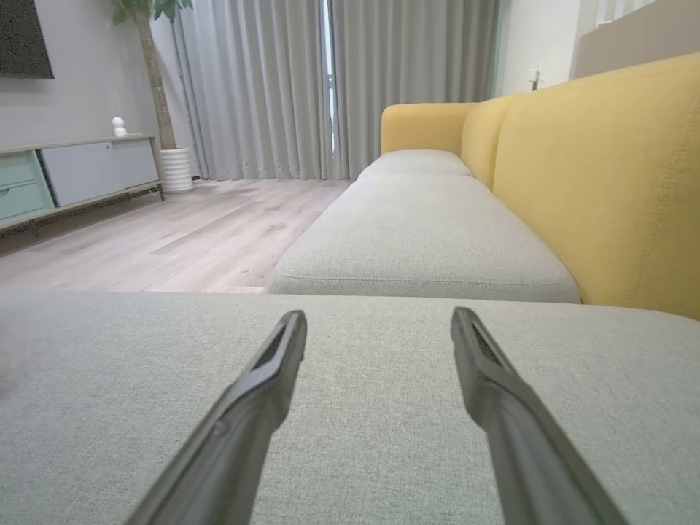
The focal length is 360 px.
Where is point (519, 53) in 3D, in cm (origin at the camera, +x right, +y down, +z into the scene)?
(110.6, -136.4, 235.2)

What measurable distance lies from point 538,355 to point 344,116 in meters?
3.538

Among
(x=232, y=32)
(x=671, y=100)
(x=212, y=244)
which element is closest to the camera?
(x=671, y=100)

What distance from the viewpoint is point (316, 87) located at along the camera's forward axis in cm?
349.4

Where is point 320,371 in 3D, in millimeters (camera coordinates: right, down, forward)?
(-25, 92, 299)

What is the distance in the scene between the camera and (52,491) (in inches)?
8.30

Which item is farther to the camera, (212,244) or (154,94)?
(154,94)

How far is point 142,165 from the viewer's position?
8.958ft

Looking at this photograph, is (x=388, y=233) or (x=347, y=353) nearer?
(x=347, y=353)

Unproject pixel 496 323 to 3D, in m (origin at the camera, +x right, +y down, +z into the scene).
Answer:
(0.161, 0.067, 0.379)

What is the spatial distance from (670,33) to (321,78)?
9.831 ft

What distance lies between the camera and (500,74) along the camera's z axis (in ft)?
9.547

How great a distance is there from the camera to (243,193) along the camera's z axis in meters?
3.172

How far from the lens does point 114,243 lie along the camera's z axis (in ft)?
6.472

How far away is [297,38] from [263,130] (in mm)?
863

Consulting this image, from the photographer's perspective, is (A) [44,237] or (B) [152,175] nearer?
(A) [44,237]

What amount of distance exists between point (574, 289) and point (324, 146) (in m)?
3.357

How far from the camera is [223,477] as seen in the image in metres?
0.061

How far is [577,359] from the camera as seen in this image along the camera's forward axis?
304mm

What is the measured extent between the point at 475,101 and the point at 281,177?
78.93 inches

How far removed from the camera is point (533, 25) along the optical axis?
2.064 m

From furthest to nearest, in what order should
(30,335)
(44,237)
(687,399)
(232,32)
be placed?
1. (232,32)
2. (44,237)
3. (30,335)
4. (687,399)

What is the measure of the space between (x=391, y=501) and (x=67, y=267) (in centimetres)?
198.6
